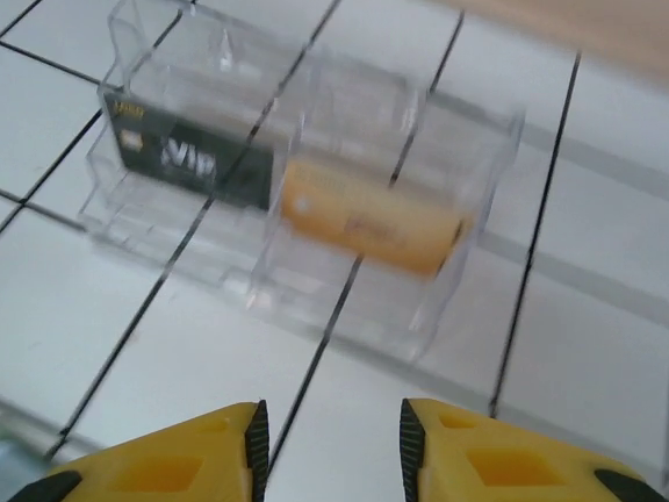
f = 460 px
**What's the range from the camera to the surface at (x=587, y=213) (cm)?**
31.2 centimetres

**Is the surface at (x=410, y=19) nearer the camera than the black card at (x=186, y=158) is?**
nope

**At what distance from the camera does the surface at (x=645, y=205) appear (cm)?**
32.0 centimetres

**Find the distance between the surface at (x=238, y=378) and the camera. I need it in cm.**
24.2 centimetres

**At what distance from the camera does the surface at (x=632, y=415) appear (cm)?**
25.7 centimetres

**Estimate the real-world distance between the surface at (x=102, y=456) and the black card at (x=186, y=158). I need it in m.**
0.189 metres

